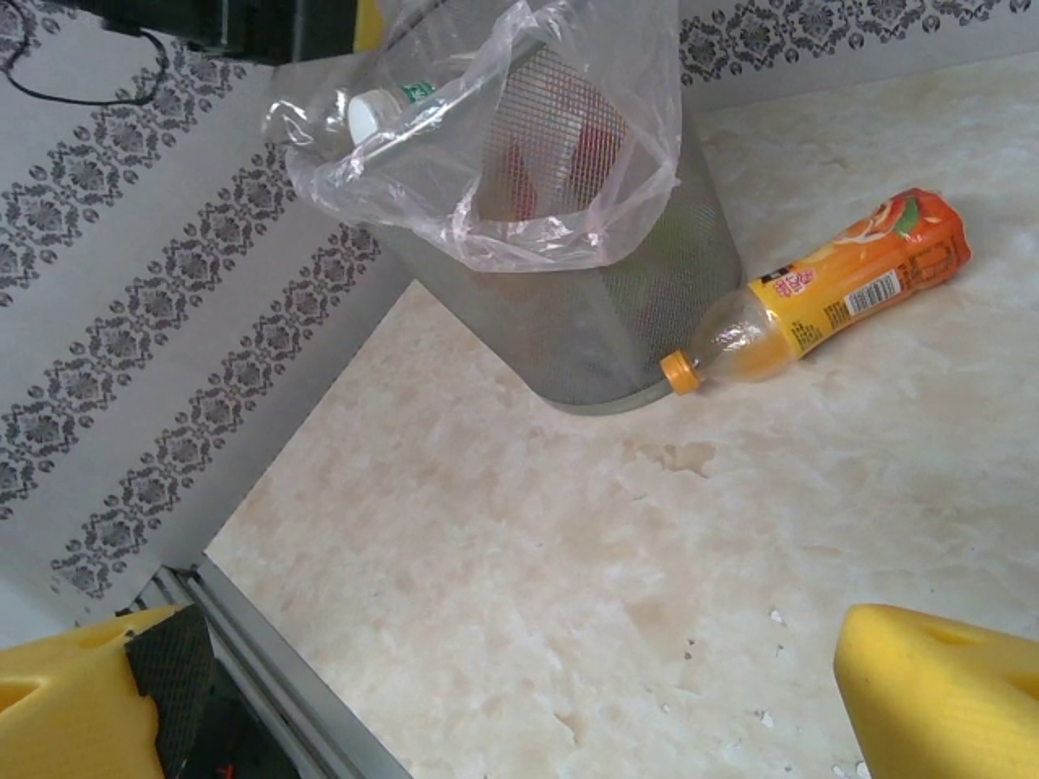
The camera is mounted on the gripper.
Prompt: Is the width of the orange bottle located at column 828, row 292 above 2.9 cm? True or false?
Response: True

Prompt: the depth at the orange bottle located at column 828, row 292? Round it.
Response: 41 cm or so.

